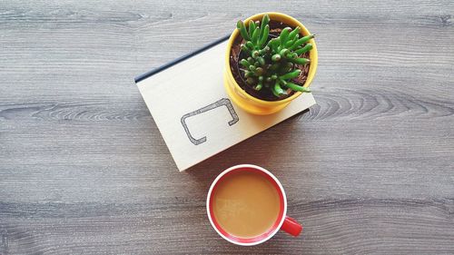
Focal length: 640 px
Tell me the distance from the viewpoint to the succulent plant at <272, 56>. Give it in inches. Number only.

25.7

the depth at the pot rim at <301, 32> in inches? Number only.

26.8

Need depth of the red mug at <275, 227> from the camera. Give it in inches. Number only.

29.6

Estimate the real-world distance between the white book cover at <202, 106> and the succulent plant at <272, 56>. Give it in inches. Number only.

5.6

